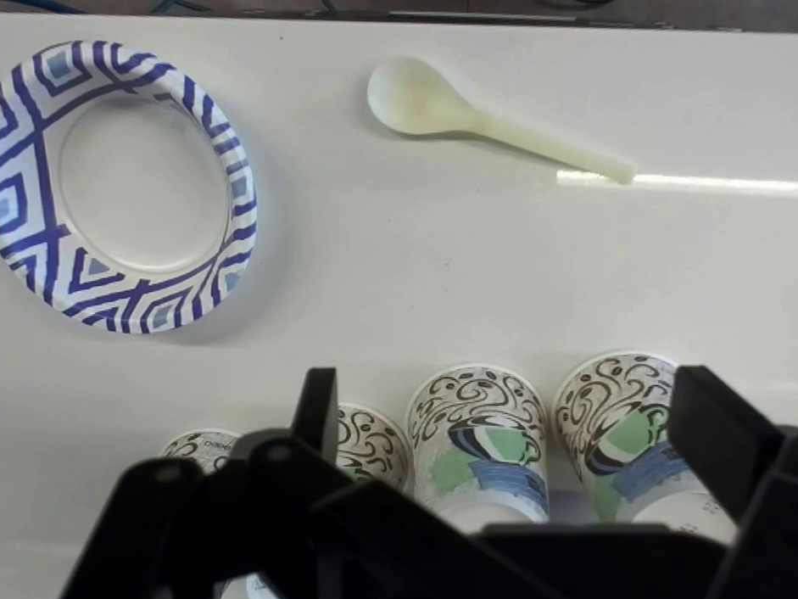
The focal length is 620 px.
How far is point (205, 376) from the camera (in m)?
0.39
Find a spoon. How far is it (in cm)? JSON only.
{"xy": [415, 100], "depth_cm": 32.4}
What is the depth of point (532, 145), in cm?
32.6
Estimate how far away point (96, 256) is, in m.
0.36
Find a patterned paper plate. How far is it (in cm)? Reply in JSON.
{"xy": [79, 75], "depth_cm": 32.1}
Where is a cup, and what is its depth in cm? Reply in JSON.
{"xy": [611, 408], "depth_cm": 32.7}
